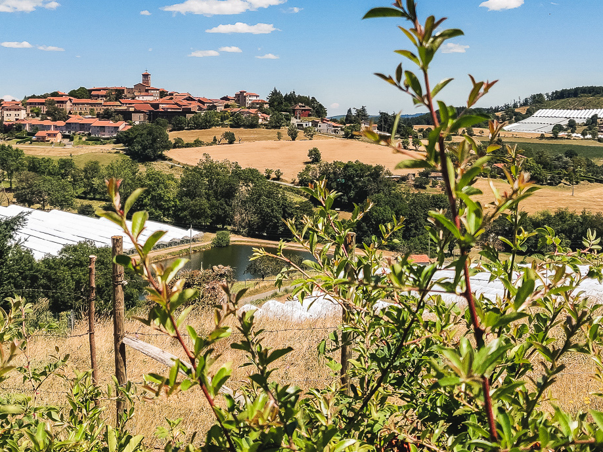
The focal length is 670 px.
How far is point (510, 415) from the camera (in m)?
3.725
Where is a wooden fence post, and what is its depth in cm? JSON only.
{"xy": [119, 325], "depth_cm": 490.8}
